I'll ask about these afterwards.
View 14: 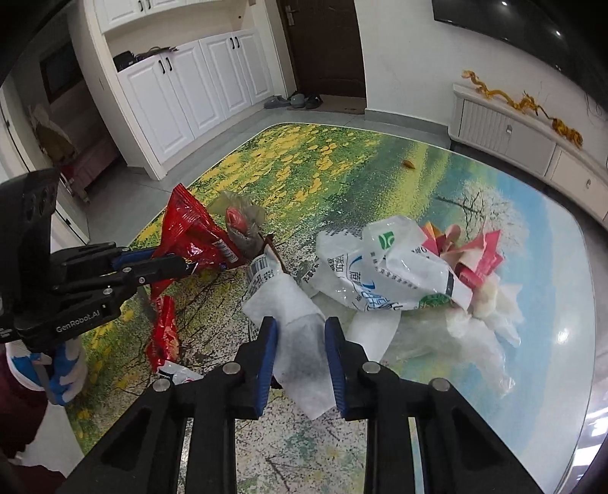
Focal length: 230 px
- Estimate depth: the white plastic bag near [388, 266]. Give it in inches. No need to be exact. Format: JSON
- {"estimate_in": 5}
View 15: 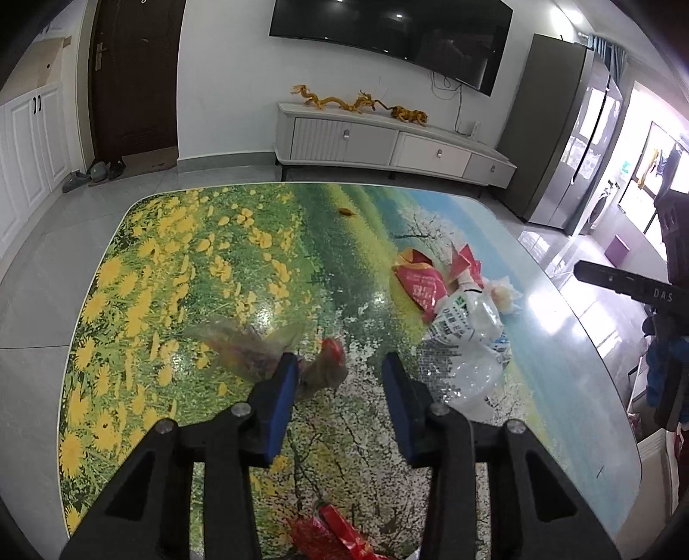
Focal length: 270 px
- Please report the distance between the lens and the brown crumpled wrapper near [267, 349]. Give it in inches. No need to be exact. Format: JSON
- {"estimate_in": 6}
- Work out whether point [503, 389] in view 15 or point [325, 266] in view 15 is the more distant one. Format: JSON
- {"estimate": "point [325, 266] in view 15"}
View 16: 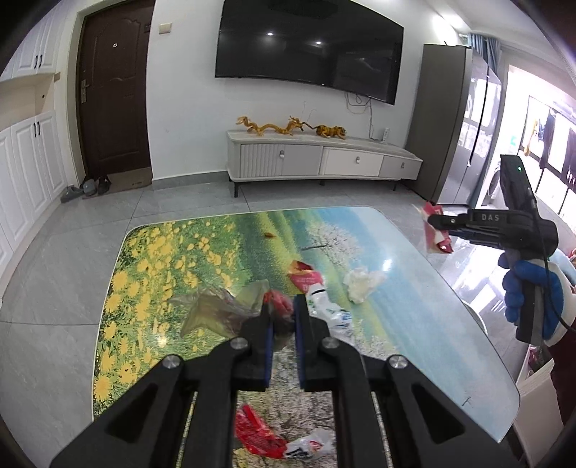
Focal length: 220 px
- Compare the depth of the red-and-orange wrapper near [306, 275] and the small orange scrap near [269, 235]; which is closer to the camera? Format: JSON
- {"estimate": "red-and-orange wrapper"}
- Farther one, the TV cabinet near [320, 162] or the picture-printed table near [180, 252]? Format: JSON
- {"estimate": "TV cabinet"}
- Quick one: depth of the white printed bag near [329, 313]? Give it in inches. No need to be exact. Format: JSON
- {"estimate_in": 9}
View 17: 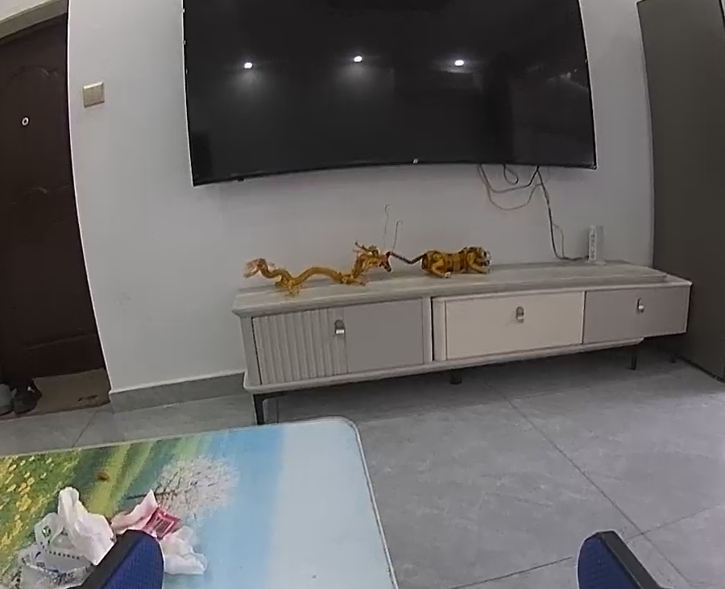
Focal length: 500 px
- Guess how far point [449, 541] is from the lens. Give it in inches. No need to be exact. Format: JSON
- {"estimate_in": 38}
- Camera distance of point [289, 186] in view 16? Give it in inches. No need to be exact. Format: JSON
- {"estimate_in": 65}
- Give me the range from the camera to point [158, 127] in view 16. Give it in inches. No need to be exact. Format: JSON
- {"estimate_in": 48}
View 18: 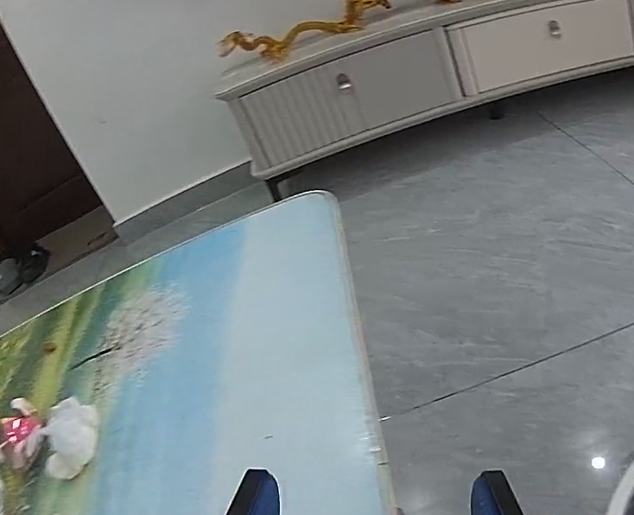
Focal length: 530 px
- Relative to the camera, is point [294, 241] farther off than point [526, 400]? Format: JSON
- {"estimate": false}
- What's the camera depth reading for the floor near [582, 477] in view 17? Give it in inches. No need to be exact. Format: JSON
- {"estimate_in": 45}
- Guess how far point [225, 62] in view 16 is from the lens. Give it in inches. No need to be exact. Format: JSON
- {"estimate_in": 40}
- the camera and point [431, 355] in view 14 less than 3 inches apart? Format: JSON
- {"estimate": false}
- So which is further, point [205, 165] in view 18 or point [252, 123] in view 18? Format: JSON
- {"estimate": "point [205, 165] in view 18"}
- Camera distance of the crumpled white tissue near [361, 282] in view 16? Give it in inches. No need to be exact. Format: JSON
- {"estimate_in": 12}
